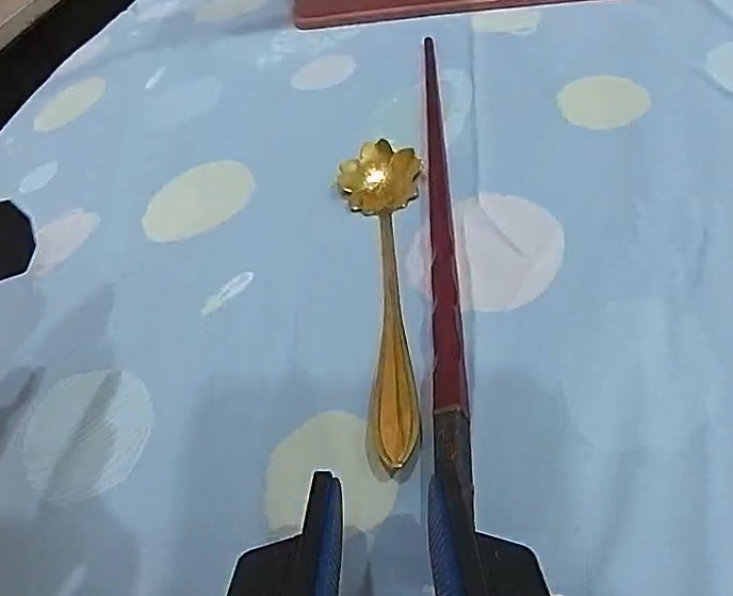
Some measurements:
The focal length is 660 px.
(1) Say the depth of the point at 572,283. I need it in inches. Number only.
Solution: 6.7
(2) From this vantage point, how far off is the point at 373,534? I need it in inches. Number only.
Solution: 5.4
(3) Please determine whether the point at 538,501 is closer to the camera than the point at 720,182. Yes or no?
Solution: yes
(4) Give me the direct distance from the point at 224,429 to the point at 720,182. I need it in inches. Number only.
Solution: 6.4
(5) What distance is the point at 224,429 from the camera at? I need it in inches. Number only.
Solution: 6.6
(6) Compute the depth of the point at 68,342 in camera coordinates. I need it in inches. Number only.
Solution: 8.3
